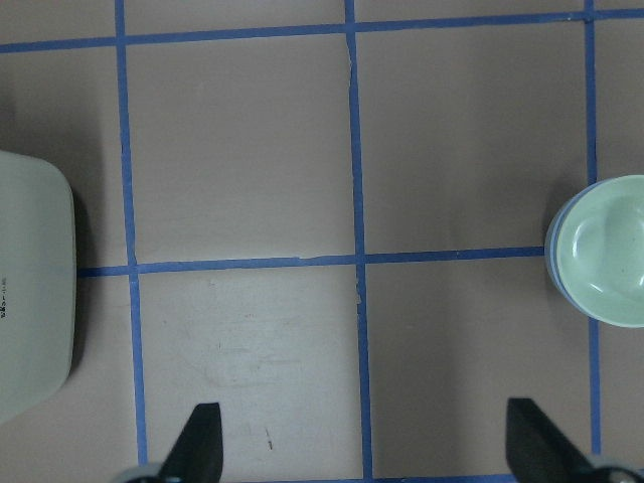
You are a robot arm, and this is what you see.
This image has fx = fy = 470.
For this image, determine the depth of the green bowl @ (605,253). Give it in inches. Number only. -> 18.5
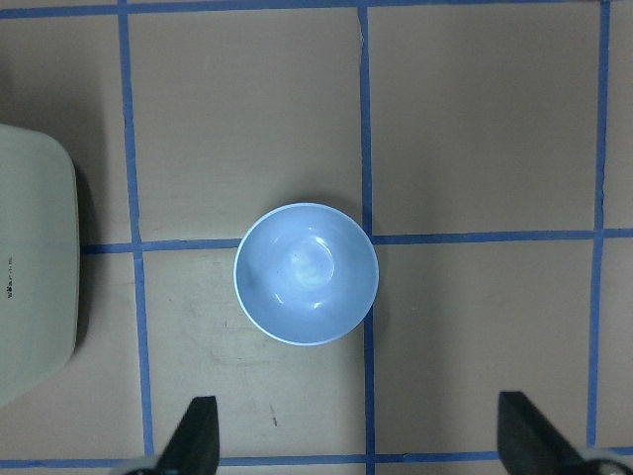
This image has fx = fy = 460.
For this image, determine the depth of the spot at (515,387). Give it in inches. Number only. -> 19.4
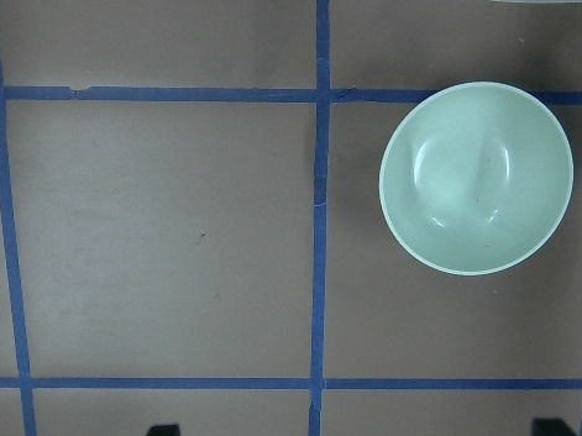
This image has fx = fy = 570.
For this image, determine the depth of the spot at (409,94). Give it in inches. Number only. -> 17.2
